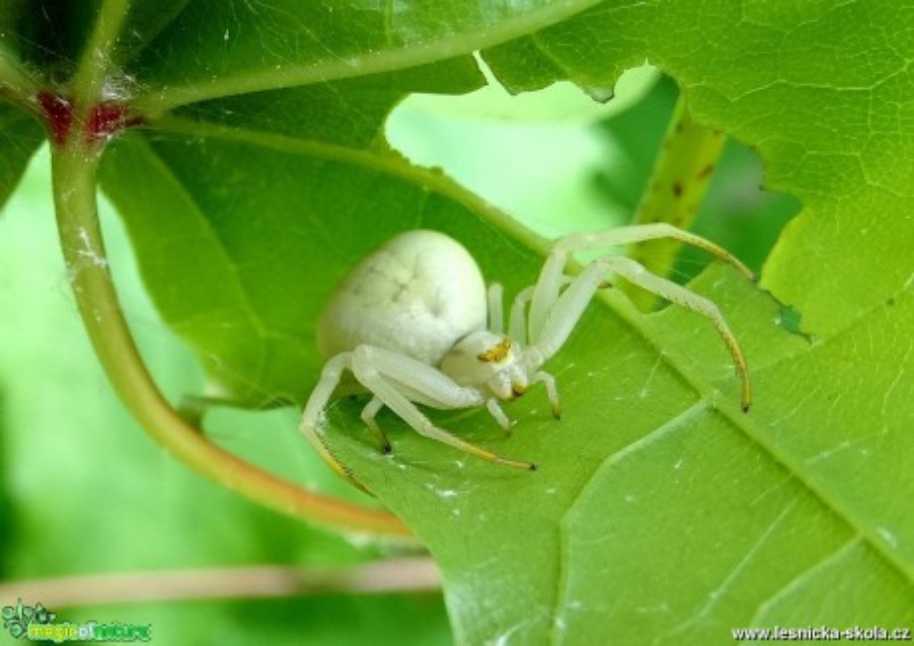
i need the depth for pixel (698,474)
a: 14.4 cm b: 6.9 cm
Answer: b
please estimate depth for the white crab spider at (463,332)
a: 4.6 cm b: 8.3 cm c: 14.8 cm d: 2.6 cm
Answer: b
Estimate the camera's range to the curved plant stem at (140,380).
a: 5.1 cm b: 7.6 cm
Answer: b
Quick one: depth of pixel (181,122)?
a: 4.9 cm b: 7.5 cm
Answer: b
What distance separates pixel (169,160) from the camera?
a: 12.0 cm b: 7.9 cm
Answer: b
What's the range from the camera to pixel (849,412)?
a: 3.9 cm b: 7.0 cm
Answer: b
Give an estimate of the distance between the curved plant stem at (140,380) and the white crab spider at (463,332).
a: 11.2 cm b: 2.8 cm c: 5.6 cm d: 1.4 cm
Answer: d
